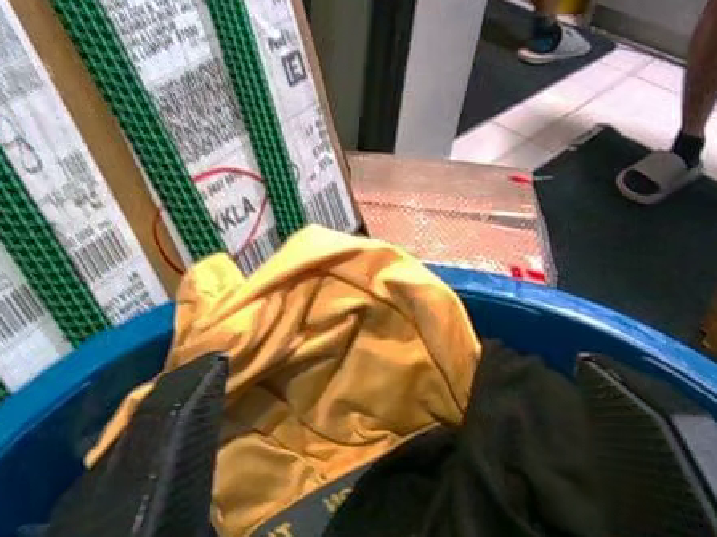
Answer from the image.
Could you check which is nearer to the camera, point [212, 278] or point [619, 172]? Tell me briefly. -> From the camera's viewpoint, the closer of point [212, 278] and point [619, 172] is point [212, 278].
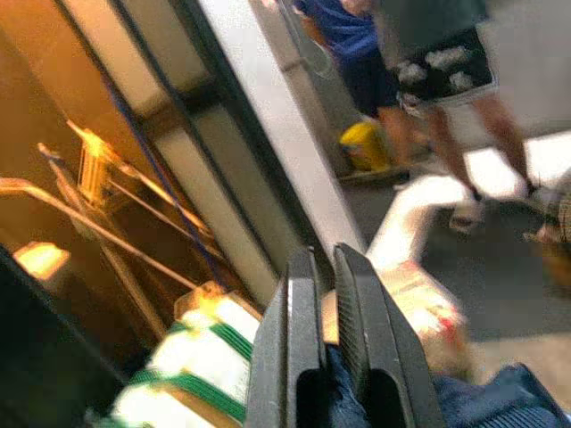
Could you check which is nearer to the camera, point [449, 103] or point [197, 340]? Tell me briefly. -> From the camera's viewpoint, the closer of point [449, 103] and point [197, 340] is point [197, 340].
